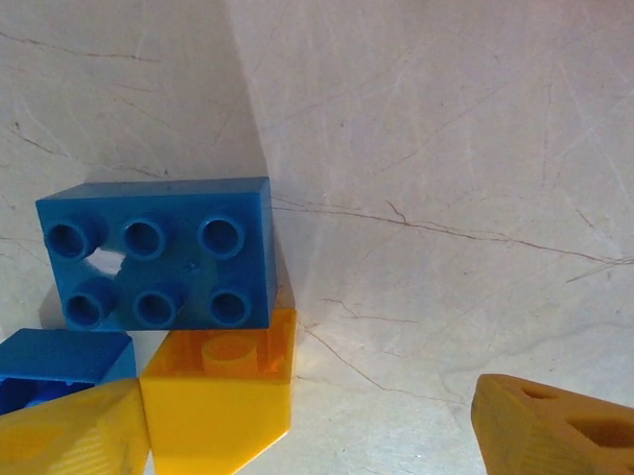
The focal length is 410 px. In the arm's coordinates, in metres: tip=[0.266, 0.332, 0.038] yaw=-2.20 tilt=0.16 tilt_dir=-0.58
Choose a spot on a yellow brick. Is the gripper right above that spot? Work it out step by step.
Yellow brick: pixel (219, 405)
Where the gripper would land: (313, 343)
Gap right in the picture ≈ -0.019 m
Gap up in the picture ≈ 0.005 m (measured parallel to the ground, though from here the point appears below the landing spot)
Picture right, in the arm's axes = (cos(yaw), sin(yaw)) = (cos(-2.20), sin(-2.20)) = (-0.589, -0.808)
Picture up, in the arm's axes = (-sin(yaw), cos(yaw)) = (0.808, -0.589)
Move = gap right × picture right + gap up × picture up = -0.019 × (-0.589, -0.808) + 0.005 × (0.808, -0.589) = (0.015, 0.012) m
New position = tip + move = (0.266, 0.332) + (0.015, 0.012) = (0.281, 0.344) m
Length of the move = √(0.015² + 0.012²) = 0.019 m
Lined up (within 0.02 m)? 0.019 < 0.02, so yes
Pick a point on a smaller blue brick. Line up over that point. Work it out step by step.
Smaller blue brick: pixel (50, 369)
Where the gripper would land: (313, 343)
Gap right in the picture ≈ -0.062 m
Gap up in the picture ≈ 0.005 m (measured parallel to the ground, though from here the point appears below the landing spot)
Picture right, in the arm's axes = (cos(yaw), sin(yaw)) = (cos(-2.20), sin(-2.20)) = (-0.589, -0.808)
Picture up, in the arm's axes = (-sin(yaw), cos(yaw)) = (0.808, -0.589)
Move = gap right × picture right + gap up × picture up = -0.062 × (-0.589, -0.808) + 0.005 × (0.808, -0.589) = (0.041, 0.047) m
New position = tip + move = (0.266, 0.332) + (0.041, 0.047) = (0.307, 0.379) m
Length of the move = √(0.041² + 0.047²) = 0.062 m
Lined up before the move (within 0.02 m)? 0.062 ≥ 0.02, so no
